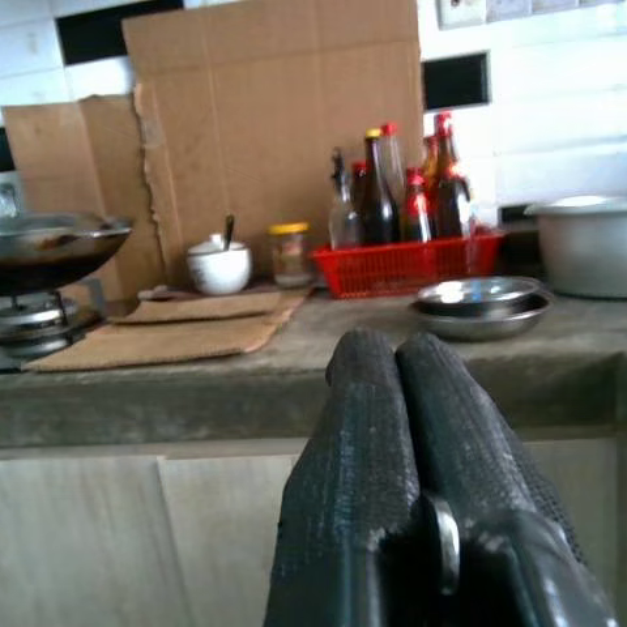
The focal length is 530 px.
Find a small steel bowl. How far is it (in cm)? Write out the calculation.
Position in the image: (468, 329)
Edge pixels: (426, 329), (545, 313)
Size in the image = sqrt((545 - 426)**2 + (329 - 313)**2) = 120 px
Actual size ~ 12.3 cm
Depth = focal length * actual size / size in the image = 530 * 12.3 / 120 = 54.3 cm
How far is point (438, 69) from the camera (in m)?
0.98
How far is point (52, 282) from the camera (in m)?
0.83
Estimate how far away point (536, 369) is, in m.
0.50
